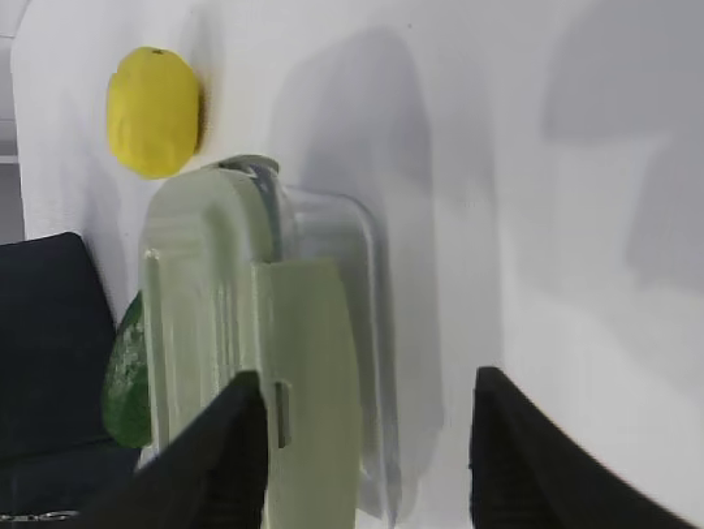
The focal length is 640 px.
end effector lateral offset to the yellow lemon: Left: 9.6 cm.
lateral correction for the cucumber: Left: 13.4 cm.
remaining stroke from the fingertips to the yellow lemon: 22.2 cm.
gripper line to the yellow lemon, vertical (wrist cam): Up: 3.0 cm.
